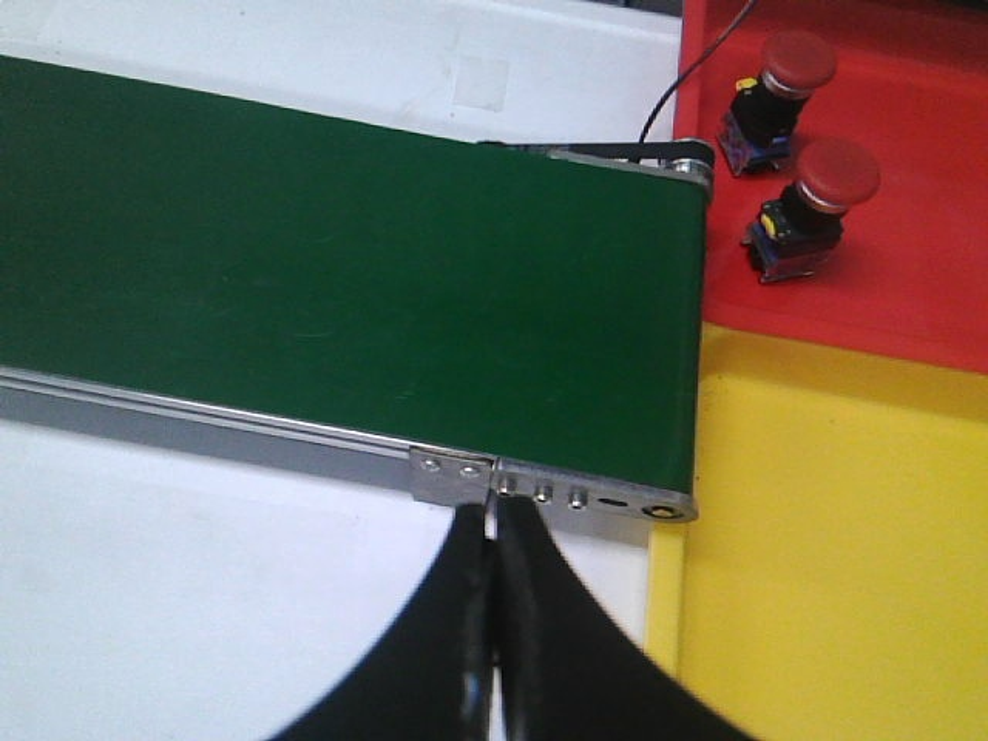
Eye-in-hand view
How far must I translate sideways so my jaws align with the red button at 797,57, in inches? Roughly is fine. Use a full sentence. To be in line with the red button at 797,57, the fingertips should slide 6 inches to the right.
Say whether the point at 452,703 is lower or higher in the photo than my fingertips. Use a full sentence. The point at 452,703 is lower in the photo.
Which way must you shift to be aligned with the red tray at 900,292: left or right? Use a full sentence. Horizontally, the red tray at 900,292 is offset from the gripper to the right.
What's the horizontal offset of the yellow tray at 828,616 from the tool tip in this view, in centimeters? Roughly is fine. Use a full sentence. The arm's lateral step to align the jaws with the yellow tray at 828,616 is 15 centimeters to the right.
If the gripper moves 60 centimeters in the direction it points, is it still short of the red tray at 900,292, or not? no
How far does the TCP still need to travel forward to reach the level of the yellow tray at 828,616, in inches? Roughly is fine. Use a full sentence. The approach-axis offset between the TCP and the yellow tray at 828,616 is 7 inches.
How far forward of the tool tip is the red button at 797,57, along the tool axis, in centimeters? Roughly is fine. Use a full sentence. Only counting the approach direction, the red button at 797,57 is forward of the fingertip plane by 32 centimeters.
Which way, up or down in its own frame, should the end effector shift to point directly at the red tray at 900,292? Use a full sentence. To aim directly at the red tray at 900,292, the end effector must shift, in its own frame, down.
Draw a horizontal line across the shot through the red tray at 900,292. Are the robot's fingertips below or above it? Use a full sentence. The robot's fingertips appear below the red tray at 900,292 in the shot.
